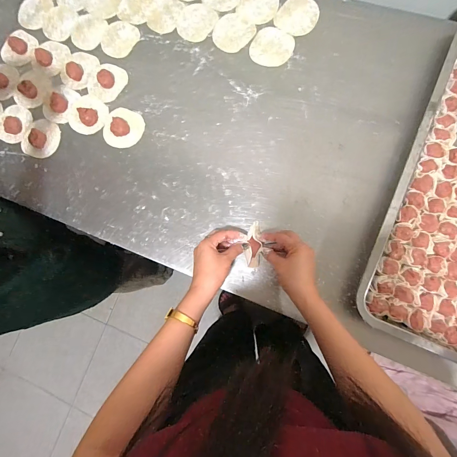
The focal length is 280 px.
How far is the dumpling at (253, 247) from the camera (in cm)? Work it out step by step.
Opposite edges: (257, 221), (251, 268)
True size: about 8.1 cm
Size in pixels = sqrt((257 - 251)^2 + (268 - 221)^2) = 47 px
Distance = focal length * true size / size in pixels = 280 * 8.1 / 47 = 48.3 cm
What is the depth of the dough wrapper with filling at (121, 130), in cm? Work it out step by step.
Opposite edges: (103, 128), (145, 128)
True size: about 8.3 cm
Size in pixels = 145 - 103 = 42 px
Distance = focal length * true size / size in pixels = 280 * 8.3 / 42 = 55.3 cm
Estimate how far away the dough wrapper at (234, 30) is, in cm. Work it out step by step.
Opposite edges: (242, 17), (221, 50)
True size: about 7.9 cm
Size in pixels = sqrt((242 - 221)^2 + (50 - 17)^2) = 39 px
Distance = focal length * true size / size in pixels = 280 * 7.9 / 39 = 56.7 cm
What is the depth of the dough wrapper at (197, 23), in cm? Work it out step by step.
Opposite edges: (205, 5), (185, 40)
True size: about 8.4 cm
Size in pixels = sqrt((205 - 185)^2 + (40 - 5)^2) = 40 px
Distance = focal length * true size / size in pixels = 280 * 8.4 / 40 = 58.8 cm
